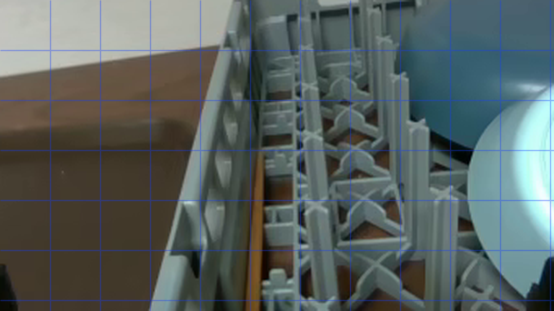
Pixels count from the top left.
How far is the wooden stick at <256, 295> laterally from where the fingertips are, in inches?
0.2 inches to the left
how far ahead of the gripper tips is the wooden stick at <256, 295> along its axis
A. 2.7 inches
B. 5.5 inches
B. 5.5 inches
